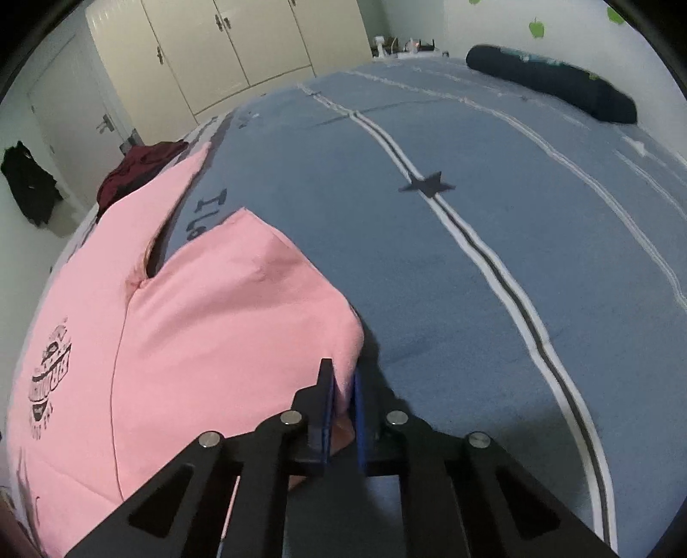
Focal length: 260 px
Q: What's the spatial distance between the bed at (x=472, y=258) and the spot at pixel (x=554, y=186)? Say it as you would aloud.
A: Twelve centimetres.
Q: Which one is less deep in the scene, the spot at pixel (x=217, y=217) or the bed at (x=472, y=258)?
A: The bed at (x=472, y=258).
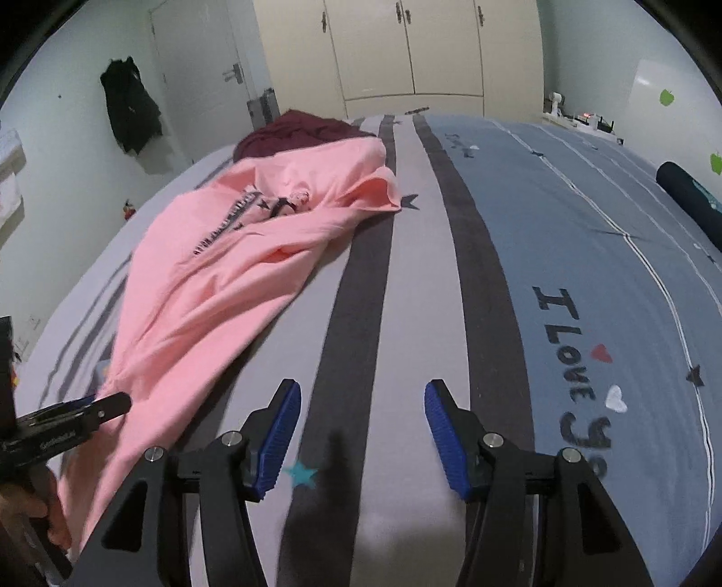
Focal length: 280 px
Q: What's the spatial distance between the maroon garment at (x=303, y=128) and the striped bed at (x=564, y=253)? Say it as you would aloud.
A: Sixty centimetres.
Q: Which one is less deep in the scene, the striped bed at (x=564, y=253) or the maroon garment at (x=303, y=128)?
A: The striped bed.
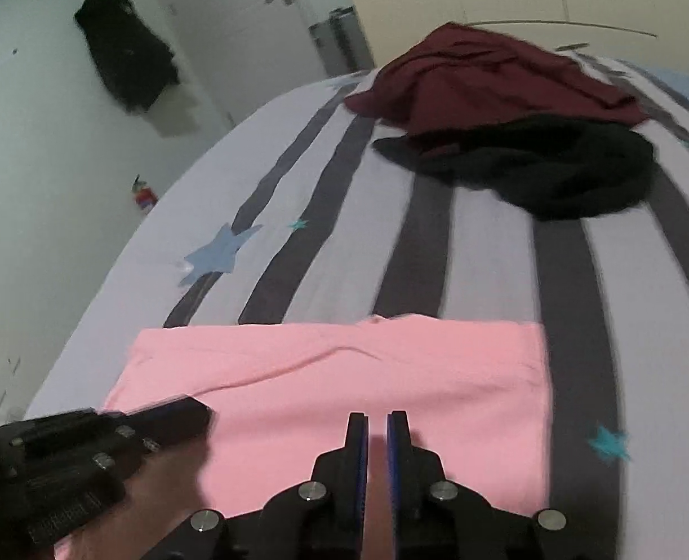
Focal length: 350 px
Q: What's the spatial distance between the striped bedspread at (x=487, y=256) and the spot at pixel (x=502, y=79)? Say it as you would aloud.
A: Twenty-two centimetres.
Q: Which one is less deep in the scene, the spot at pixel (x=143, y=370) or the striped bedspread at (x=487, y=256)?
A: The striped bedspread at (x=487, y=256).
